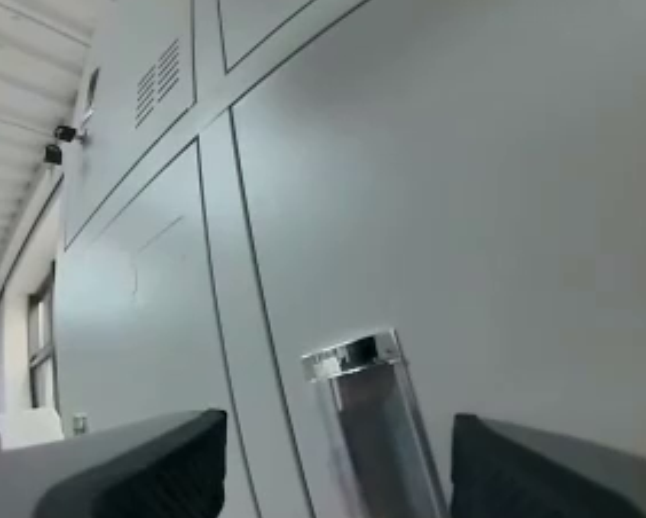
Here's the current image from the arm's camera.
real distance the spot at (369, 457) to the spot at (257, 438)	6 cm
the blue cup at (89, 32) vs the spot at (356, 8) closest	Blue cup not found
chrome pull handle in frame	Yes
